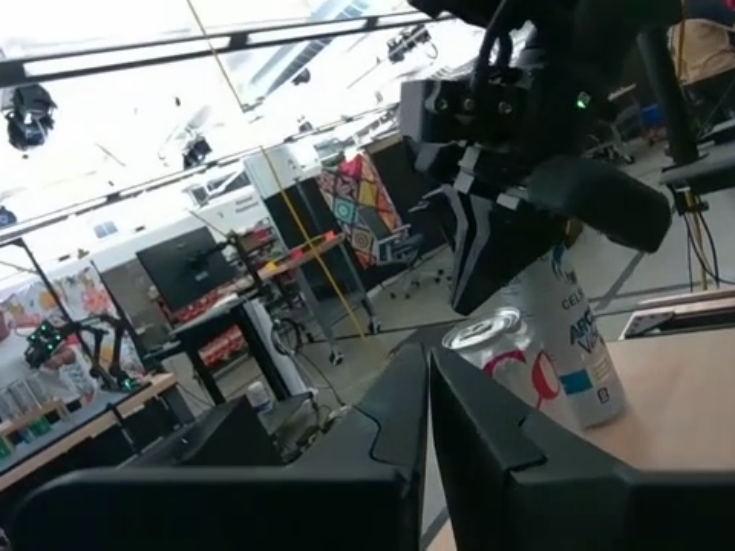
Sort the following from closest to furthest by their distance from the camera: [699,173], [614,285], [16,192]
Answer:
1. [699,173]
2. [614,285]
3. [16,192]

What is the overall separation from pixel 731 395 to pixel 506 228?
8.35 inches

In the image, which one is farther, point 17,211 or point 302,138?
point 302,138

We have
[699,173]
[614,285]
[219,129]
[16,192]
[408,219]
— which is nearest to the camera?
[699,173]

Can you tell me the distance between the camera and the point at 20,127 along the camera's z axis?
145.32 inches

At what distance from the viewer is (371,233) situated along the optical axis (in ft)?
17.63

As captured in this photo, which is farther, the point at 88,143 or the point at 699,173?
the point at 88,143

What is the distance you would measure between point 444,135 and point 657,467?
0.25 m

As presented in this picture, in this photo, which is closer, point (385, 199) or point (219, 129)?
point (219, 129)

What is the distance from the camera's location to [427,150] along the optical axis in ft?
1.16

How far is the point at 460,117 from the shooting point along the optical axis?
0.829 ft

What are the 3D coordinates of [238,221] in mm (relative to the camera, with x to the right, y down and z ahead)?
(-1253, -528, 4858)

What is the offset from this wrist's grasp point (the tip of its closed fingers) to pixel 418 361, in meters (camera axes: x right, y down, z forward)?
(-0.004, -0.003, -0.014)

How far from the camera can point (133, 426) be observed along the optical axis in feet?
8.53

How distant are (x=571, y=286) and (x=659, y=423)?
4.45 inches

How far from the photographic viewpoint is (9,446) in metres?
2.41

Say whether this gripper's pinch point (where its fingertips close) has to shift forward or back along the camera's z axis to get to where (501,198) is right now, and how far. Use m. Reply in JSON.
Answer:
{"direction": "forward", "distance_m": 0.166}

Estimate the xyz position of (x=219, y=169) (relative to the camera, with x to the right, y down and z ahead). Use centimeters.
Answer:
(-142.1, -102.5, 482.2)

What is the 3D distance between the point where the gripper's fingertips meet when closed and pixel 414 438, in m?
0.04

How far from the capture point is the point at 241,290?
341.2 cm

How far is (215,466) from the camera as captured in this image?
212.9 cm

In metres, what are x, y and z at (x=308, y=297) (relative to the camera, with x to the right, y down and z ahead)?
(-0.508, 0.192, 4.318)

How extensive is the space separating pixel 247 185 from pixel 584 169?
492.3 centimetres

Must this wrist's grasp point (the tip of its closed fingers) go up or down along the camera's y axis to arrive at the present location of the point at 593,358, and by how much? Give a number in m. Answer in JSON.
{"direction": "down", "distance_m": 0.041}

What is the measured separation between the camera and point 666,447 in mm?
315

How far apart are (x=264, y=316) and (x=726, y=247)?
2981 mm

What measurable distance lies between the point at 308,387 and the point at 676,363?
332.8 cm
